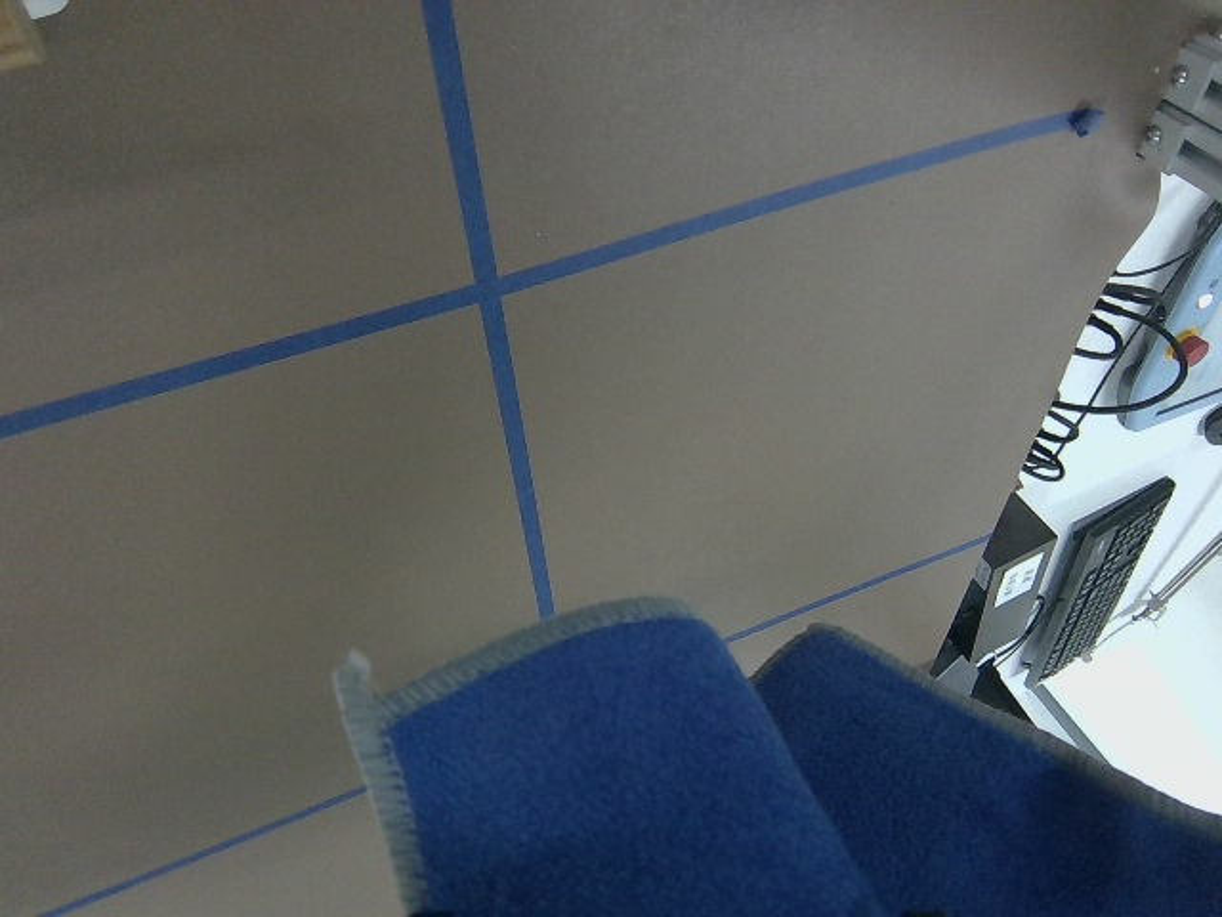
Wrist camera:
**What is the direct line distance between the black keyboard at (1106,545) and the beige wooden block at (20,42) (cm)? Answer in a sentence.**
The beige wooden block at (20,42) lies at a distance from the black keyboard at (1106,545) of about 123.9 cm.

